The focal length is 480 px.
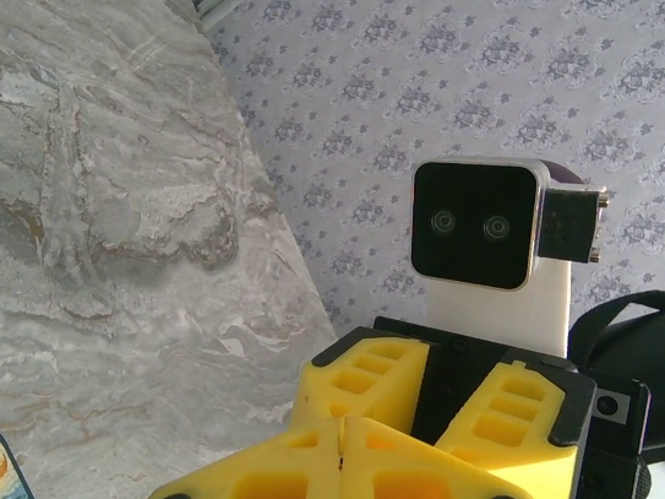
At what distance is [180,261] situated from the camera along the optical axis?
483 mm

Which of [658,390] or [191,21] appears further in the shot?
[191,21]

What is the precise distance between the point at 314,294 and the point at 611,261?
1.292ft

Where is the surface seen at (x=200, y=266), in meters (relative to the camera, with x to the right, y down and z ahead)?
(-0.140, 0.018, 0.506)

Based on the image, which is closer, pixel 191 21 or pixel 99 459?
pixel 99 459

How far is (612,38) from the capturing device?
1.914 feet

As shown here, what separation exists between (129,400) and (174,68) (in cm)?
43.1

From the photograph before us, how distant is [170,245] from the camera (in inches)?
18.84

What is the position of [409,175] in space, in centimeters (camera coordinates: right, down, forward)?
(10.8, -10.3, 68.1)

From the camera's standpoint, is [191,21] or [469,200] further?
[191,21]

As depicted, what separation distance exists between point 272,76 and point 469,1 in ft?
1.00

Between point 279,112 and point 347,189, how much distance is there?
0.17 meters

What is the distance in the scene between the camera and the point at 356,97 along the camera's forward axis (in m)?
0.71

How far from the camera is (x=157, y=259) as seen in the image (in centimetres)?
45.3

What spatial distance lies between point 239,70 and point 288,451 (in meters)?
0.79

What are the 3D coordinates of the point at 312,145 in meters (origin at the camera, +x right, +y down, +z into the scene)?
(-0.030, -0.158, 0.738)

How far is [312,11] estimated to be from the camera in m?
0.73

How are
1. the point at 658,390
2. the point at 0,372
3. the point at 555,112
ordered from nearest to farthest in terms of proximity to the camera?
the point at 658,390
the point at 0,372
the point at 555,112

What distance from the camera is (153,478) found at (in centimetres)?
35.7

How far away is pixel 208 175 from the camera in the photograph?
0.59 m

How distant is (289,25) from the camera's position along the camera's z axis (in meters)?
0.75

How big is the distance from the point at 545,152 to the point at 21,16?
23.05 inches

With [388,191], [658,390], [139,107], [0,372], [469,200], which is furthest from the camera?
[388,191]
